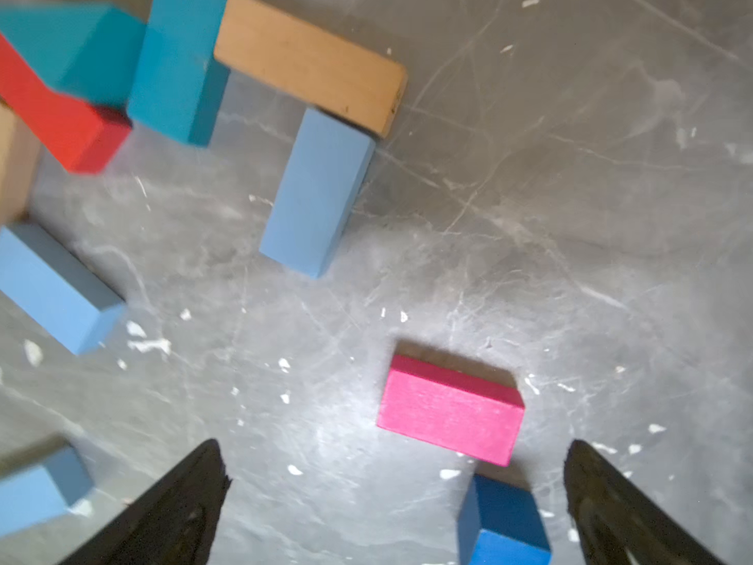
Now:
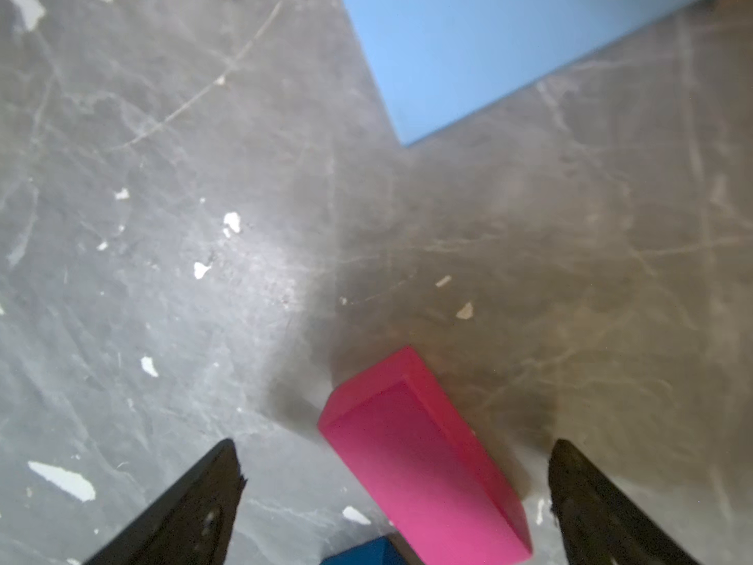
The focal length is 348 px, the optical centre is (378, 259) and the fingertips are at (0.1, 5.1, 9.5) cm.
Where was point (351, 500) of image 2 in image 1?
[441, 466]
